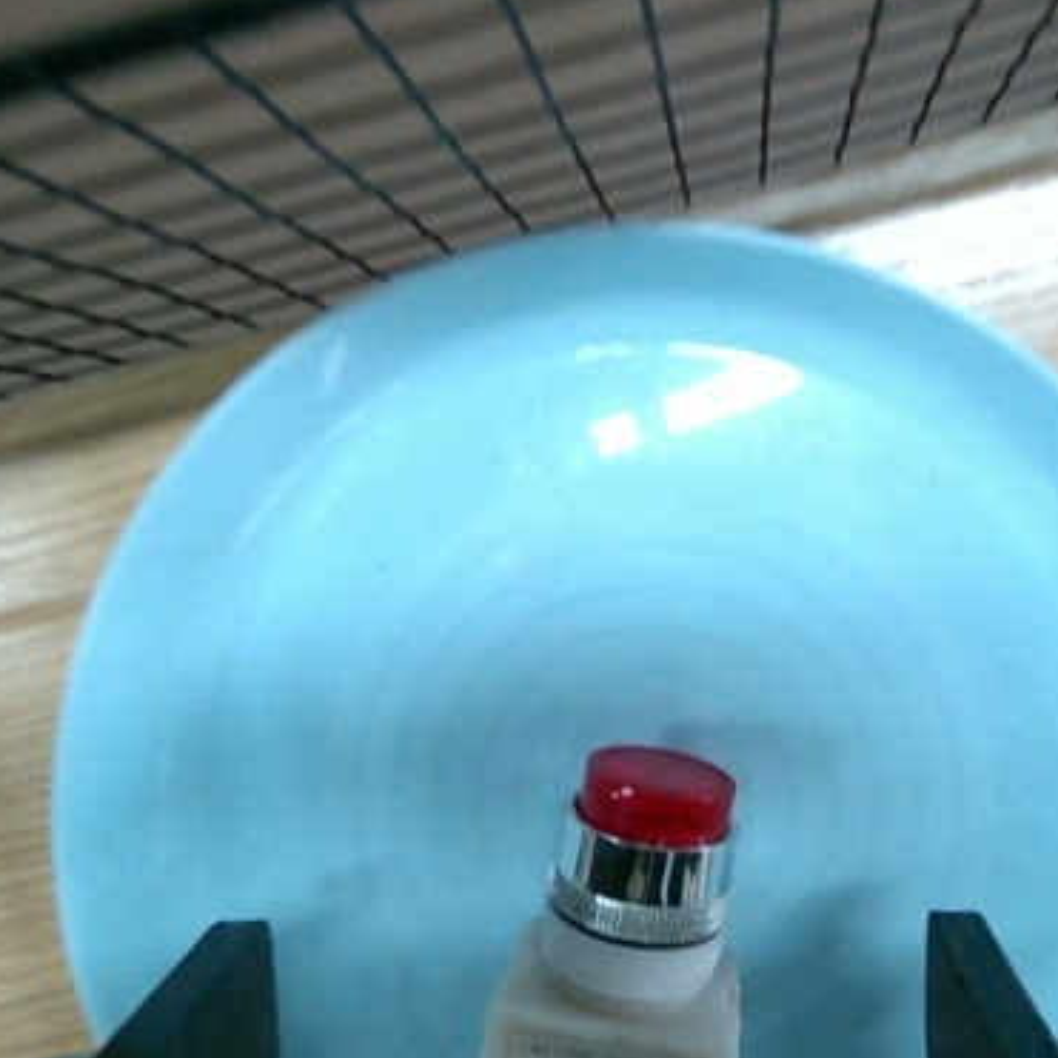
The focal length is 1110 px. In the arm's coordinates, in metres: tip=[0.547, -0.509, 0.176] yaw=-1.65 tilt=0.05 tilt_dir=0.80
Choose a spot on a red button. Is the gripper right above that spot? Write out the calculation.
Red button: at (654, 799)
Where the gripper would land: (606, 940)
Error right in the picture ≈ 0.007 m
Error up in the picture ≈ 0.021 m
Picture right, in the arm's axes = (cos(yaw), sin(yaw)) = (cos(-1.65), sin(-1.65)) = (-0.079, -0.997)
Picture up, in the arm's axes = (-sin(yaw), cos(yaw)) = (0.997, -0.079)
Move = error right × picture right + error up × picture up = 0.007 × (-0.079, -0.997) + 0.021 × (0.997, -0.079) = (0.020, -0.009) m
Goal = tip + move = (0.547, -0.509) + (0.020, -0.009) = (0.567, -0.518) m
Length of the move = √(0.020² + (-0.009)²) = 0.022 m
Lined up (within 0.02 m)? 0.022 ≥ 0.02, so no
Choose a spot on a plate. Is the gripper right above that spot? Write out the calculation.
Plate: at (896, 568)
Where the gripper would land: (606, 940)
Error right in the picture ≈ 0.048 m
Error up in the picture ≈ 0.052 m
Picture right, in the arm's axes = (cos(yaw), sin(yaw)) = (cos(-1.65), sin(-1.65)) = (-0.079, -0.997)
Picture up, in the arm's axes = (-sin(yaw), cos(yaw)) = (0.997, -0.079)
Move = error right × picture right + error up × picture up = 0.048 × (-0.079, -0.997) + 0.052 × (0.997, -0.079) = (0.048, -0.052) m
Goal = tip + move = (0.547, -0.509) + (0.048, -0.052) = (0.595, -0.561) m
Length of the move = √(0.048² + (-0.052)²) = 0.071 m
Lined up (within 0.02 m)? 0.071 ≥ 0.02, so no
